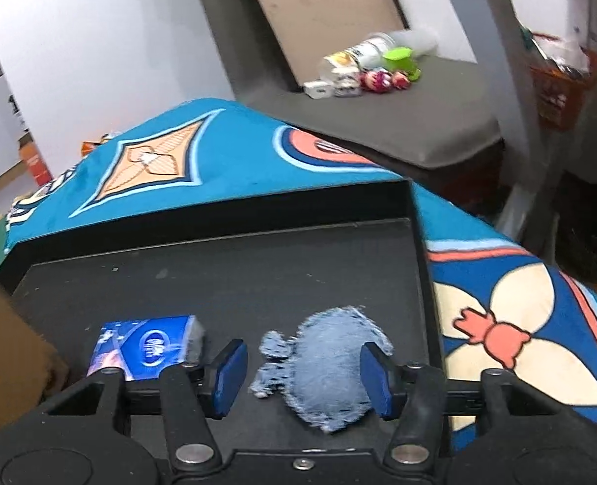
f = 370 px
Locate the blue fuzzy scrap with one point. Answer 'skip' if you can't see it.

(332,367)

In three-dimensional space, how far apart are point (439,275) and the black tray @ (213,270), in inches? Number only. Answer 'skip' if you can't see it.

5.8

